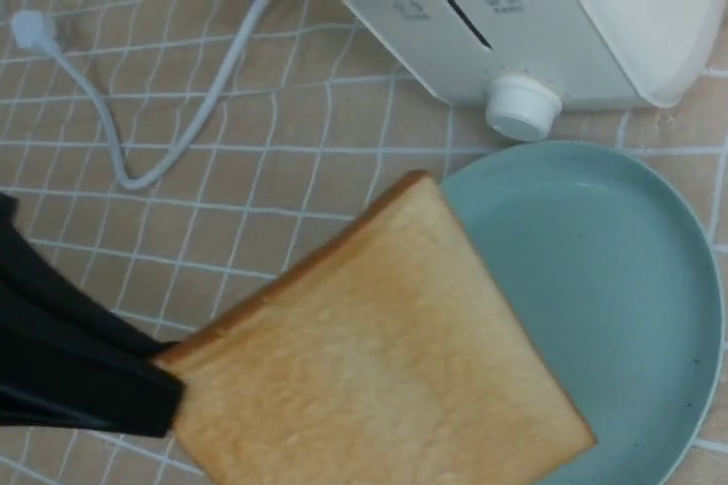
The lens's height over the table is 331 mm.
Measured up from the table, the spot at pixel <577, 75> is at 58 mm.
